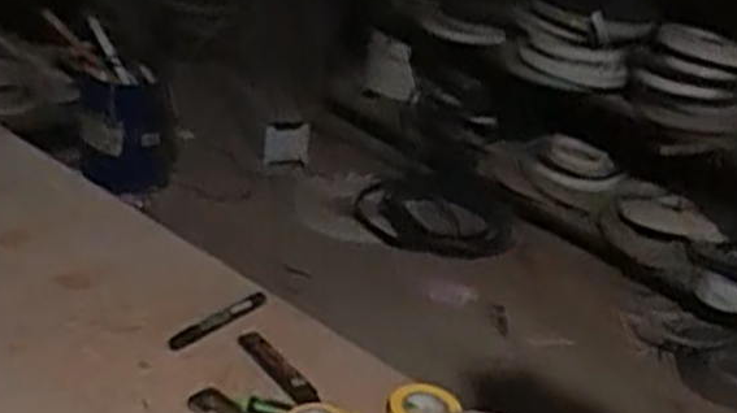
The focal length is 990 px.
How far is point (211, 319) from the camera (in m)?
0.998
